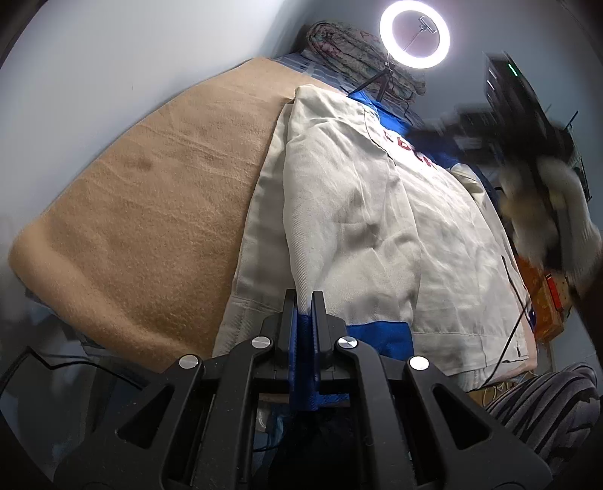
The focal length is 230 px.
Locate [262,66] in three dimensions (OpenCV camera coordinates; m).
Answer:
(-0.094, -0.432, 0.454)

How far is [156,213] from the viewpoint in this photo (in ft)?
0.535

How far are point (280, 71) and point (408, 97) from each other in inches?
36.61

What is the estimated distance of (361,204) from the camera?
23.0 cm

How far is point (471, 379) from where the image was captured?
0.603 ft

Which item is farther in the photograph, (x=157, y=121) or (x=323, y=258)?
(x=157, y=121)

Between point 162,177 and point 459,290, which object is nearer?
point 162,177

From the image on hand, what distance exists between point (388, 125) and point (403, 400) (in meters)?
0.675

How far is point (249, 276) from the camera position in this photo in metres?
0.163

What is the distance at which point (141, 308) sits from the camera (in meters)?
0.127

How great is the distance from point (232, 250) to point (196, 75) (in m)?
0.346

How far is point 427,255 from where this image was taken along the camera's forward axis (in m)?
0.271

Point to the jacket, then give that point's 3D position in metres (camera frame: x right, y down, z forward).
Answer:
(377, 234), at (0.079, -0.007, 0.232)

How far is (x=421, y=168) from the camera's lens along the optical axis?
45.5 cm

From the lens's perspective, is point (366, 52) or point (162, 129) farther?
point (366, 52)

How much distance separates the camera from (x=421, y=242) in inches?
11.14

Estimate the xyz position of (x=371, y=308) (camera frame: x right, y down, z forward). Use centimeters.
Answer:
(6.0, 5.7, 18.3)

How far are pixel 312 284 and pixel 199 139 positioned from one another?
0.198 metres
